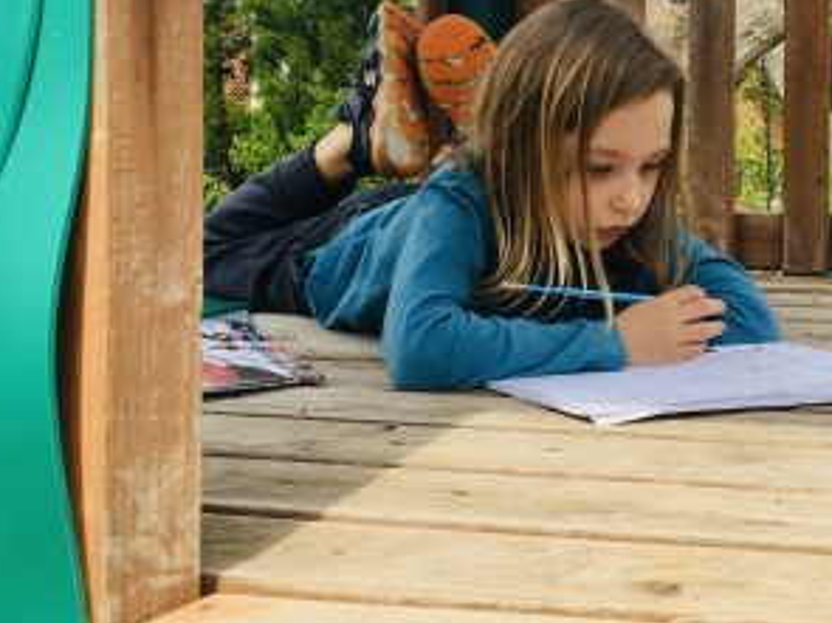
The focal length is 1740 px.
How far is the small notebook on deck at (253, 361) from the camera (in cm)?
220.5
